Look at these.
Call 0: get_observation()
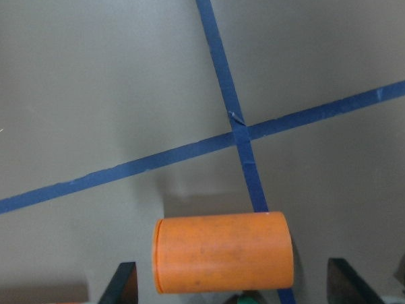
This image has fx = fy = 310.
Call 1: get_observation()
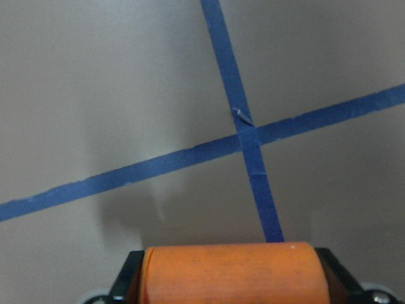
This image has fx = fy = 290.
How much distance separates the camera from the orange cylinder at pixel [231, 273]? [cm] That's 12.8 centimetres.
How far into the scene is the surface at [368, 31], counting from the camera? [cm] About 16.0 centimetres from the camera.
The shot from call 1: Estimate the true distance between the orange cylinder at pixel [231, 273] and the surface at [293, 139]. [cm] Estimated: 8.0 centimetres.
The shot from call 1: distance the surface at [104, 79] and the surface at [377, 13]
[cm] I get 15.5 centimetres.
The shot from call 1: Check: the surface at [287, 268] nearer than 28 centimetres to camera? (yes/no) yes
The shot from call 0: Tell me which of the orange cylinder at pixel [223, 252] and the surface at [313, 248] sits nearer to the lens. The orange cylinder at pixel [223, 252], I think.
